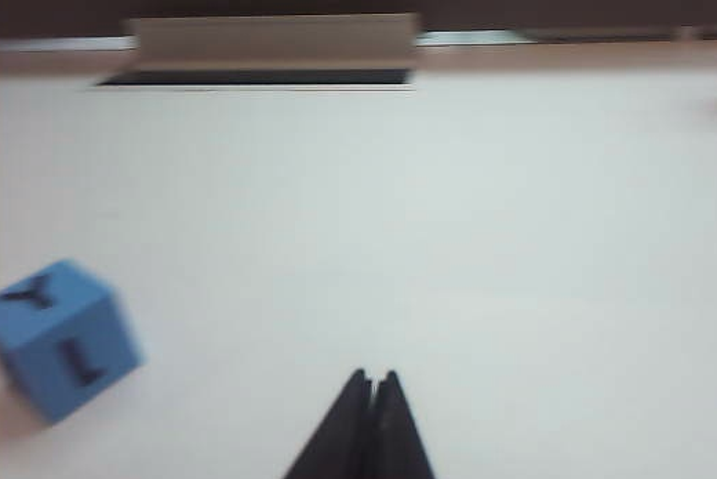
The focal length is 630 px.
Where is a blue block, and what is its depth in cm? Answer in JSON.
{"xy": [62, 338], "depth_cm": 29.0}
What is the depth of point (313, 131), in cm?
58.4
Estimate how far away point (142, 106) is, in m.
0.668
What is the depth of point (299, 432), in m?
0.287
